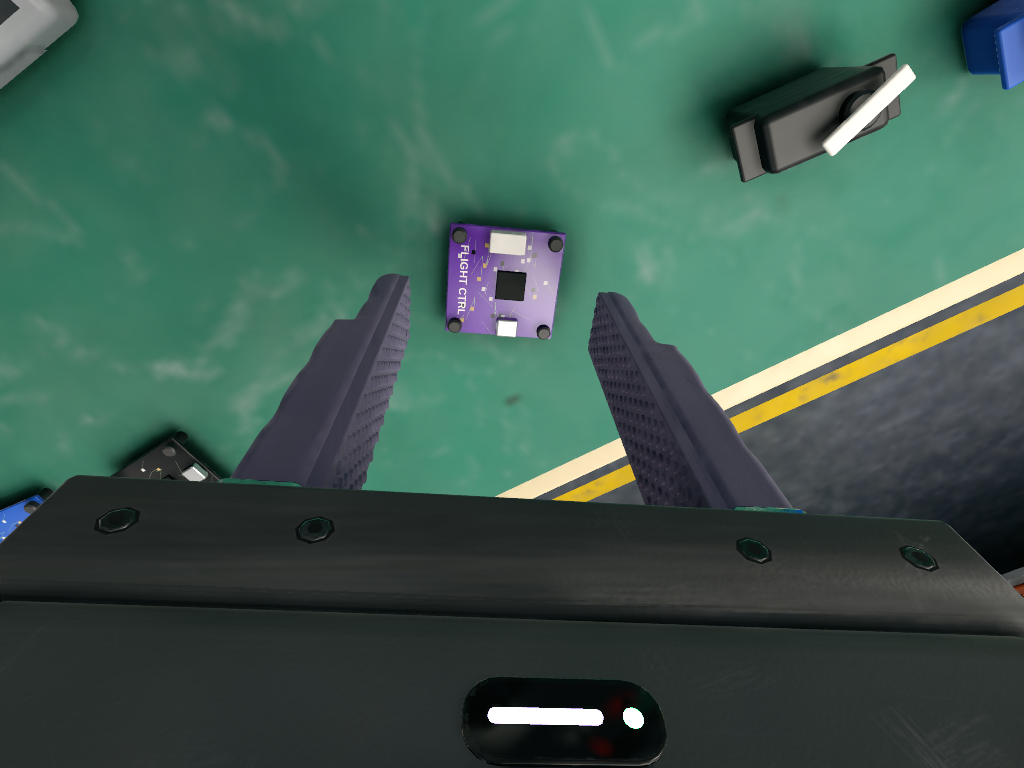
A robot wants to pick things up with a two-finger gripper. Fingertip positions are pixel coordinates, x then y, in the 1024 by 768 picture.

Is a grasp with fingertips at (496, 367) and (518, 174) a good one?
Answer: Yes

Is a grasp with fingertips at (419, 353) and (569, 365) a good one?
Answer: No

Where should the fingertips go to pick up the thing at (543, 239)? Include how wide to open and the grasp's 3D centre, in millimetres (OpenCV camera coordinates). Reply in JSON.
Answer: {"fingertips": [[421, 271], [583, 285]], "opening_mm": 69, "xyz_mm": [-4, -45, 234]}

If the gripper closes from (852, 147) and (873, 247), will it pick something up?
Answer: No

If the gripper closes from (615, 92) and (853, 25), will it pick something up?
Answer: No

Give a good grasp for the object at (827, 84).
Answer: [[781, 54], [802, 173]]

